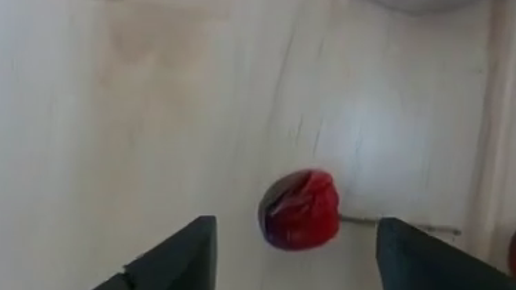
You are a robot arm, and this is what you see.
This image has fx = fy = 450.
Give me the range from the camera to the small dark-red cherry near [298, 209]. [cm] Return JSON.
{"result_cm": 10.9}
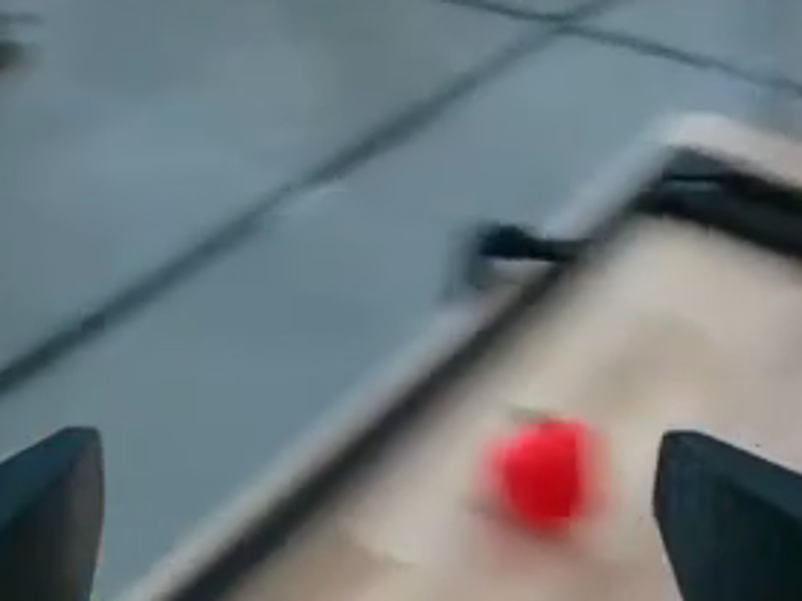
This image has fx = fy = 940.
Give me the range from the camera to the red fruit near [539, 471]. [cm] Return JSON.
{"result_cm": 47.7}
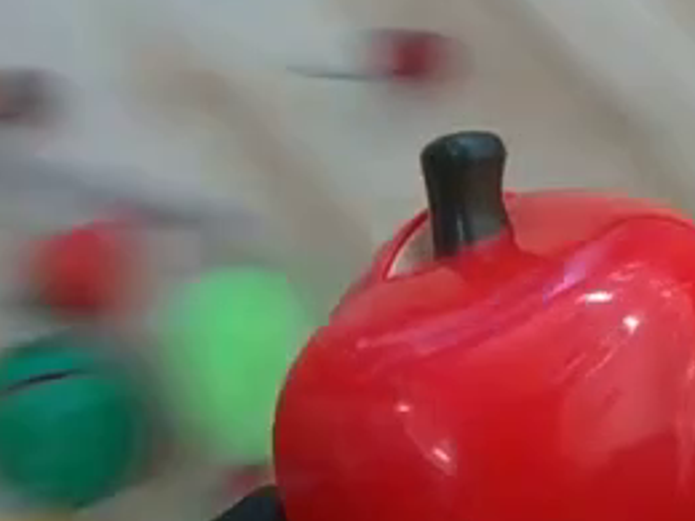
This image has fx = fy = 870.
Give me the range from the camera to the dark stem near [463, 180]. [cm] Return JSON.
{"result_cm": 9.0}
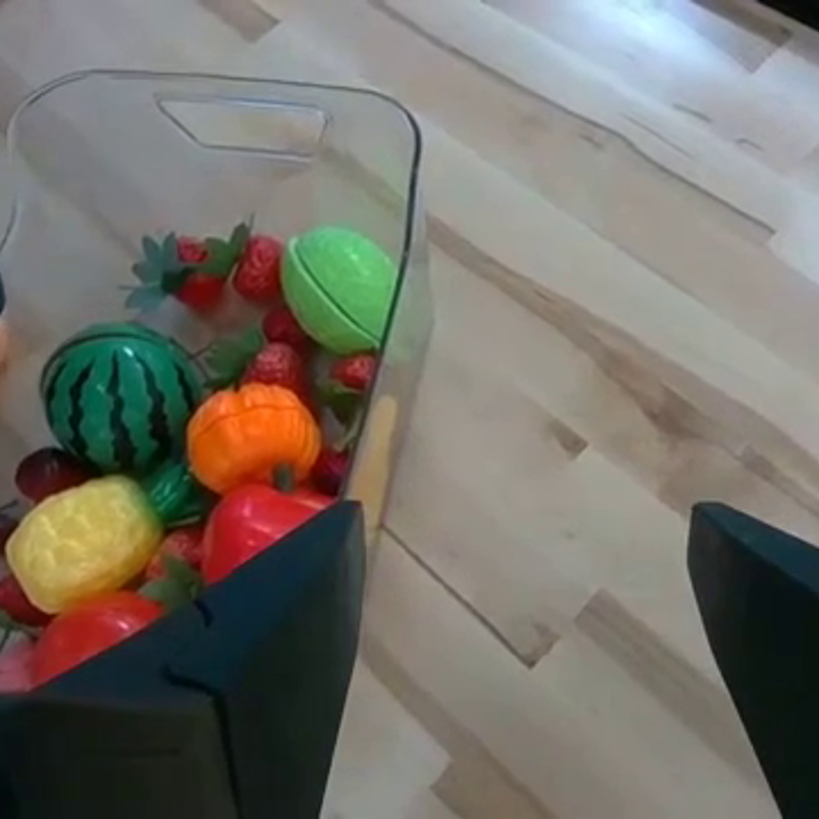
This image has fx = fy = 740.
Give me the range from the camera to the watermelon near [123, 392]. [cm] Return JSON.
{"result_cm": 29.1}
